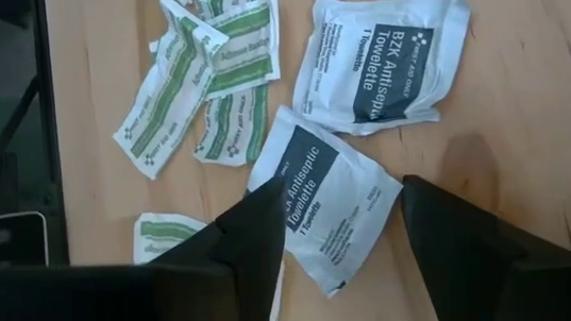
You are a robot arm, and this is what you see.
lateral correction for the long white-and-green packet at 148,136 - left
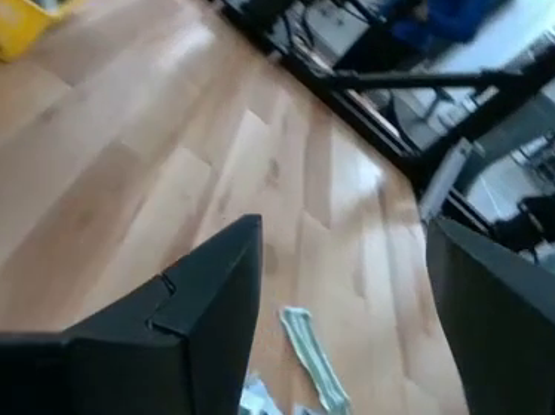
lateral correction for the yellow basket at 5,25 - left
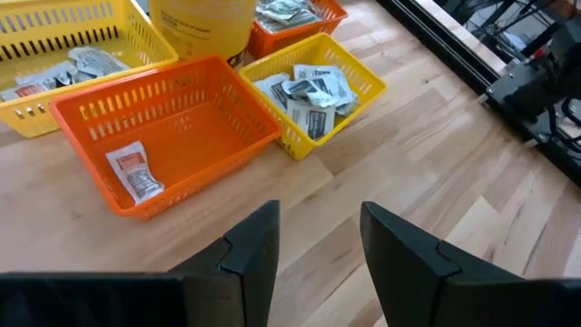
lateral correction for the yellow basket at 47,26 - left
